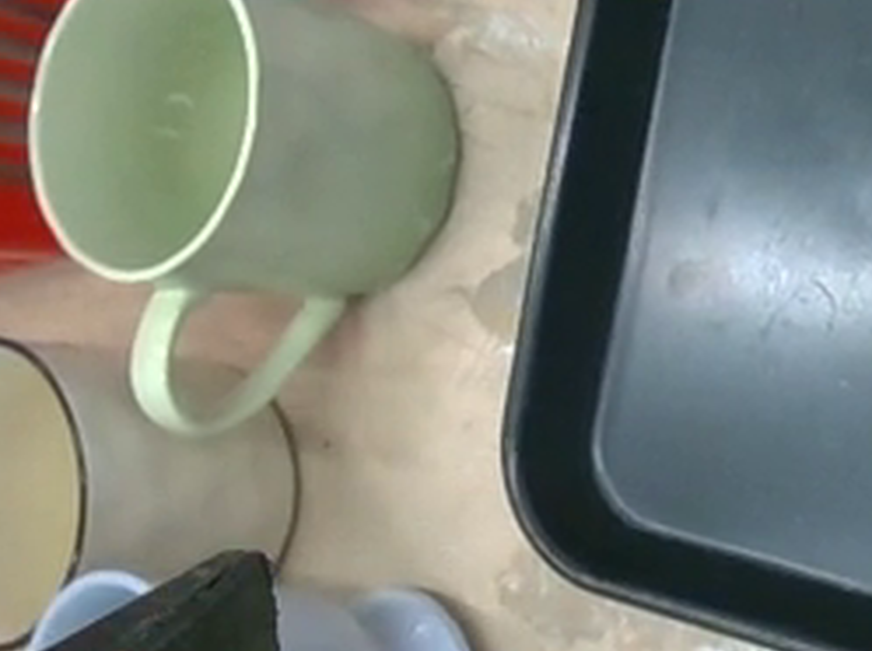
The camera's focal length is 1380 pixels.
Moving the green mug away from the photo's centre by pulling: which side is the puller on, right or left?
left
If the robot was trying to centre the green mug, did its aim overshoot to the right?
yes
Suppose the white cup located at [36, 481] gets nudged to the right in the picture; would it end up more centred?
yes
